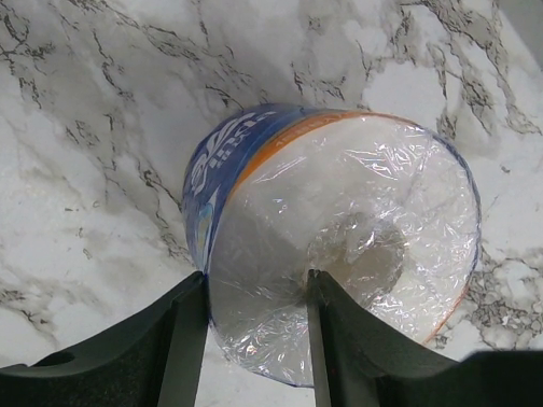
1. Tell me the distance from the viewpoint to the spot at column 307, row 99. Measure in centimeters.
Approx. 23.4 cm
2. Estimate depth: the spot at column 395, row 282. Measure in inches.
Approx. 5.7 in
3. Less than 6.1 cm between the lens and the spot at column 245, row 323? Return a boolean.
False
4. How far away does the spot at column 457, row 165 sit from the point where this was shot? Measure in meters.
Approx. 0.140 m
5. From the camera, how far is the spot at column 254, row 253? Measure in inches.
Approx. 5.2 in
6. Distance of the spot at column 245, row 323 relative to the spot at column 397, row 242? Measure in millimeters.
Approx. 58 mm
